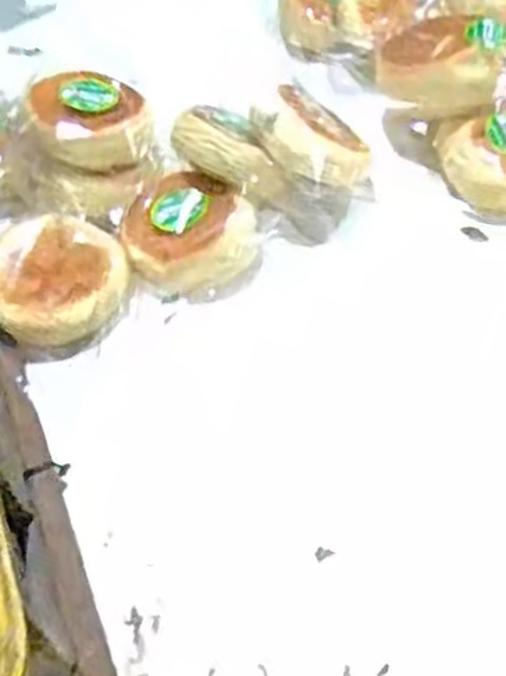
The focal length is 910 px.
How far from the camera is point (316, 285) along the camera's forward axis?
1.986ft

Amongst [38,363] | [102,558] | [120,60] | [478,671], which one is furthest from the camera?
[120,60]

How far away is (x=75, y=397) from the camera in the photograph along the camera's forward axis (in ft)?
1.85

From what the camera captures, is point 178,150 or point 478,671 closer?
point 478,671

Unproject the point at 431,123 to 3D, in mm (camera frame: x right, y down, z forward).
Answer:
(125, -151, 641)

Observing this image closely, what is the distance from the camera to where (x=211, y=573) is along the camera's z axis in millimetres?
497

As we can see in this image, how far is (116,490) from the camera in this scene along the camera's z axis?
0.53 meters

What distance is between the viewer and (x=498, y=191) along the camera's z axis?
0.63 meters

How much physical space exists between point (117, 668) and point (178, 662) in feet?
0.10

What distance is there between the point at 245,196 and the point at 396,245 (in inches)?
4.25

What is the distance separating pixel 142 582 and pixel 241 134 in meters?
0.30

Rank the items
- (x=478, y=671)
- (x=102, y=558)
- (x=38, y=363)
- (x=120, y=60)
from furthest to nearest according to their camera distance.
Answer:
(x=120, y=60), (x=38, y=363), (x=102, y=558), (x=478, y=671)

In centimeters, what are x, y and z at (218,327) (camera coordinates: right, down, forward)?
(-2.2, -0.7, 59.4)

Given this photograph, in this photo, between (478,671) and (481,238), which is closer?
(478,671)

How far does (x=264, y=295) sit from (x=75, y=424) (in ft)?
0.49

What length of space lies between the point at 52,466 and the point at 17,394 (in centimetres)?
5.5

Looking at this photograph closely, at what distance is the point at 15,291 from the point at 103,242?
6.4cm

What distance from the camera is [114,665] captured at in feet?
1.53

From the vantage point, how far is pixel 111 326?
1.916 ft

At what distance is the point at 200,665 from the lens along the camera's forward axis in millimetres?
466

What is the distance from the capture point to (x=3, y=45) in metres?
0.78

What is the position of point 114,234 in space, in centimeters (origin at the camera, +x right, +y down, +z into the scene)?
(-9.1, -6.8, 59.9)

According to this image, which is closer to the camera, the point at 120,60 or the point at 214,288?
the point at 214,288
